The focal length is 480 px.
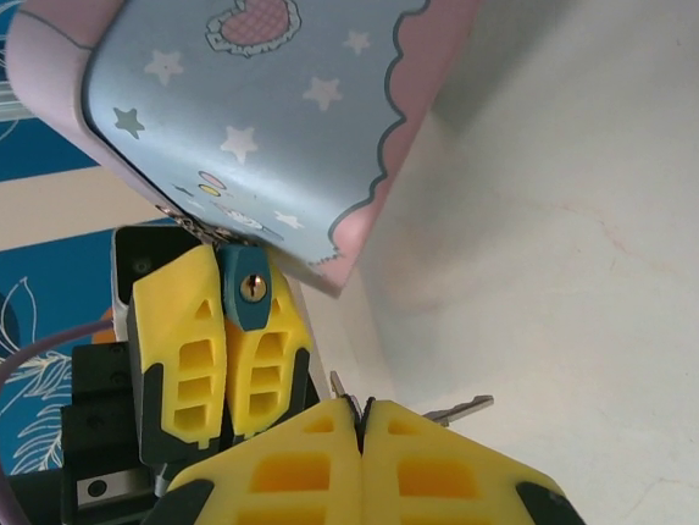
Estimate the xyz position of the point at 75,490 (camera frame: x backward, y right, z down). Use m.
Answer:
(-0.170, -0.097, 0.080)

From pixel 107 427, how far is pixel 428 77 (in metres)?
0.17

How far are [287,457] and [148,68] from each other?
0.09 m

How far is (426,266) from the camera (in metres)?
0.32

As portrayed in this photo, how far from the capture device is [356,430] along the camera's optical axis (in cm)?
7.8

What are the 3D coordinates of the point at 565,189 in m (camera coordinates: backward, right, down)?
(-0.187, 0.085, -0.029)

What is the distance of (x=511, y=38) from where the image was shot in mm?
194

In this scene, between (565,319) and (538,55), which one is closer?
(538,55)

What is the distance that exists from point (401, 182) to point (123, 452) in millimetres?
224

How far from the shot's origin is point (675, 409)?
163 millimetres

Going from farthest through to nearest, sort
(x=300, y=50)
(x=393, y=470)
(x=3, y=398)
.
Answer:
(x=3, y=398) → (x=300, y=50) → (x=393, y=470)

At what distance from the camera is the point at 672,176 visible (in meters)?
0.14

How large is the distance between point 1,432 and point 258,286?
72.1cm

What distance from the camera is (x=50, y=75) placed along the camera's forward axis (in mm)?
105

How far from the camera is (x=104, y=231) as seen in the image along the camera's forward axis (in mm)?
754

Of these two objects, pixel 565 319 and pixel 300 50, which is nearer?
pixel 300 50

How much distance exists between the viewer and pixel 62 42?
0.10 m

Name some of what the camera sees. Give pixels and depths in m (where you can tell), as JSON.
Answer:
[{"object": "teal padlock", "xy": [251, 288], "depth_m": 0.149}, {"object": "pale blue tin", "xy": [276, 73], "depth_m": 0.103}, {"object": "small silvery key", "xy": [464, 409]}]
